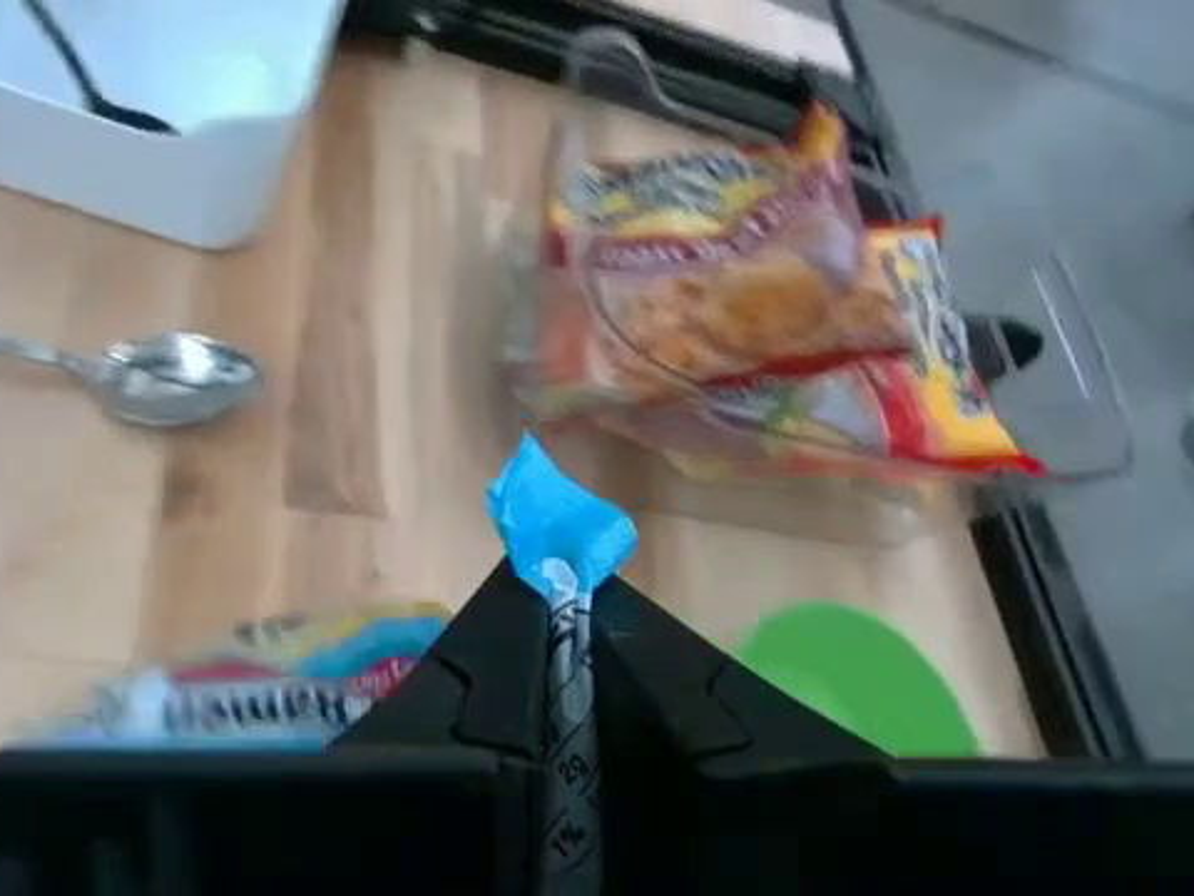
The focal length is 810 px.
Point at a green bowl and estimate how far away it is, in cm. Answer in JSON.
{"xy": [832, 655], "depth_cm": 32.9}
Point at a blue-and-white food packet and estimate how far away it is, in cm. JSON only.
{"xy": [565, 531], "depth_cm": 10.0}
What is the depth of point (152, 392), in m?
0.287
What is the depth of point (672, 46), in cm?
52.3
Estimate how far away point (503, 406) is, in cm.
35.9
